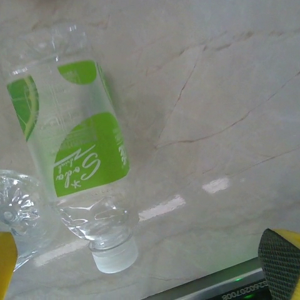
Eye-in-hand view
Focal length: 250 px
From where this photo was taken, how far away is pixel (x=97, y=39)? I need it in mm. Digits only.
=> 184
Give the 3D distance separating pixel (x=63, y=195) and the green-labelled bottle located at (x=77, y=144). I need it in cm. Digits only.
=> 3.2
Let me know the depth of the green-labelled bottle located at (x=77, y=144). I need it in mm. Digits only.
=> 135
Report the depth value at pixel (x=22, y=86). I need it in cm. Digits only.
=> 13.0
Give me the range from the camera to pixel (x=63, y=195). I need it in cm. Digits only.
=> 14.1
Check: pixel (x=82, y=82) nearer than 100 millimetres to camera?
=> No
